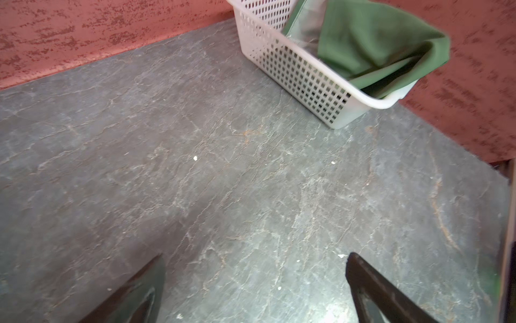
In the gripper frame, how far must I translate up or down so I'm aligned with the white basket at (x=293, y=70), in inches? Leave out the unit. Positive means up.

3.0

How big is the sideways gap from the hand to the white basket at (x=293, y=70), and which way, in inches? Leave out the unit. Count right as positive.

2.8

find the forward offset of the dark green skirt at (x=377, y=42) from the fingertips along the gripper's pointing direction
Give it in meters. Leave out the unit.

0.350

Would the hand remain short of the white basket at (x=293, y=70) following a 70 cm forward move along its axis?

no

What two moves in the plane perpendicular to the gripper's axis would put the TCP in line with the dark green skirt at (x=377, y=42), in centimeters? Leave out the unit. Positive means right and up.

[24.3, 12.2]

